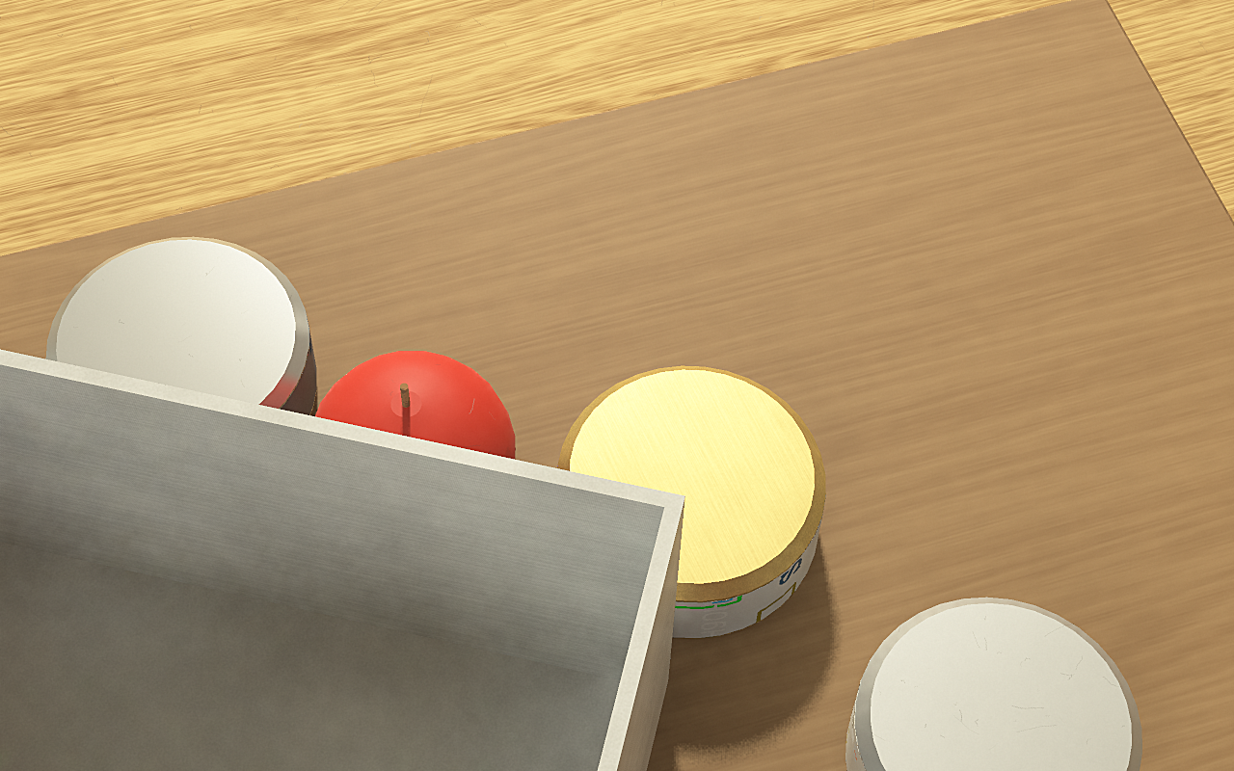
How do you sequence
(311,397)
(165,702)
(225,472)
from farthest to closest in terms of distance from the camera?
(311,397), (165,702), (225,472)

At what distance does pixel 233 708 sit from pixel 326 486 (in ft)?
0.323

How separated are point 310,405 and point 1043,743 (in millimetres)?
262

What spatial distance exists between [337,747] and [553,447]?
4.97 inches

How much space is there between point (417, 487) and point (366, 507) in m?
0.025

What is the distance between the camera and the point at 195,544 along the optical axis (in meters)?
0.679

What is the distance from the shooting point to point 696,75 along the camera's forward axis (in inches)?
69.06

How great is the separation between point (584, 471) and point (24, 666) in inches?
7.27

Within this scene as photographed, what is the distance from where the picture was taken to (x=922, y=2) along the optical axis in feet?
5.902

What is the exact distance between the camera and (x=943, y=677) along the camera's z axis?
65.8cm

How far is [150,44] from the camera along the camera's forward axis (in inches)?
69.30

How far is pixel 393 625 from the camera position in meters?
0.696

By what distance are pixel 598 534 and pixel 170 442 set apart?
12.4cm

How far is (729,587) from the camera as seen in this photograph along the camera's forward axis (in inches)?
26.56

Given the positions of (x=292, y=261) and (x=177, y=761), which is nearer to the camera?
(x=177, y=761)

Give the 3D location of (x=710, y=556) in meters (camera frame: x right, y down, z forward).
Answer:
(0.029, 0.052, 0.678)

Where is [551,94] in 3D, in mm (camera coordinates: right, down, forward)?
(-51, -229, 1741)

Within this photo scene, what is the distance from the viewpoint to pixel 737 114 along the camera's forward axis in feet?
2.671

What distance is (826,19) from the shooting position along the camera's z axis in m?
1.787

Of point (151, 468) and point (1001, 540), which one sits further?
point (1001, 540)

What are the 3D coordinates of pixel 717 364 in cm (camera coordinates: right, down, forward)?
(3.4, -0.7, 75.6)

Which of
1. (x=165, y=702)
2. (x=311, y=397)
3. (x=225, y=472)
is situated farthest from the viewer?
(x=311, y=397)
